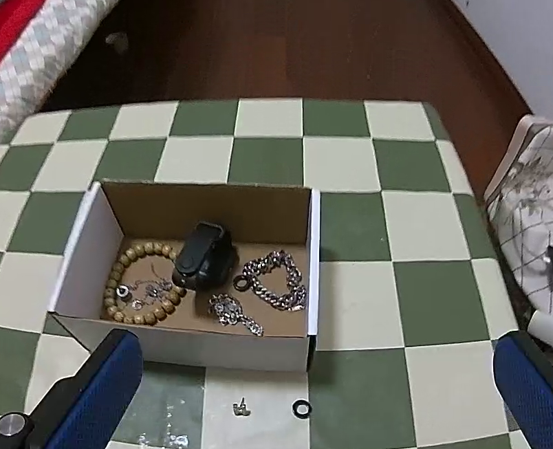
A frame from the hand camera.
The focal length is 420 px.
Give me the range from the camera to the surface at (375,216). about 38.7 cm
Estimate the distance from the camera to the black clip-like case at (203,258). about 30.1 cm
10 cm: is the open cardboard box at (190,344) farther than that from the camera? yes
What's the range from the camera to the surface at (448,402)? about 27.8 cm
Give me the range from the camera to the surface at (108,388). about 9.0 cm
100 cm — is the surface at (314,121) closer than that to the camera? yes
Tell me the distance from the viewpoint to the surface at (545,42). about 95.2 cm
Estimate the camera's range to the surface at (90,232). about 30.9 cm
